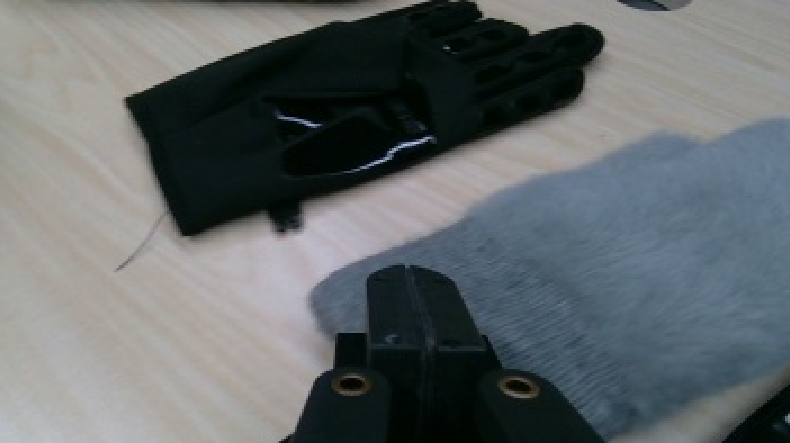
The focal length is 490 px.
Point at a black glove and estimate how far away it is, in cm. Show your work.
Pixel: (354, 106)
Endpoints: (158, 183), (532, 34)
Size in pixels = sqrt((532 - 158)**2 + (183 - 34)**2) = 403 px
Physical size ~ 18.6 cm
Distance = focal length * physical size / size in pixels = 490 * 18.6 / 403 = 22.6 cm
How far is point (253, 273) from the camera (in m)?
0.186
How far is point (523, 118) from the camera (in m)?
0.217
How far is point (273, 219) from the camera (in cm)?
19.7
